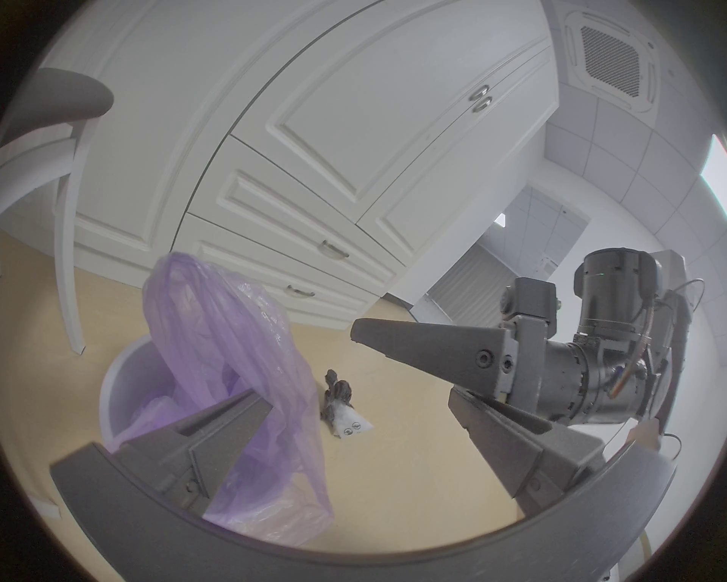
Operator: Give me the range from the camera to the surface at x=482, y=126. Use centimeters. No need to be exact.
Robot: 49 centimeters
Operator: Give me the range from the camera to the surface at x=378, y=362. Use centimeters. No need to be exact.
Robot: 101 centimeters
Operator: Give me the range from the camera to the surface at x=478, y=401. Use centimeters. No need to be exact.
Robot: 7 centimeters
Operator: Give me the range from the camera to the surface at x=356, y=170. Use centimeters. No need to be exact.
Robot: 45 centimeters
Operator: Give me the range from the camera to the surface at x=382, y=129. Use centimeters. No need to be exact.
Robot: 40 centimeters
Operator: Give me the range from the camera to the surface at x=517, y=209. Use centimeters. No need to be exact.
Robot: 324 centimeters
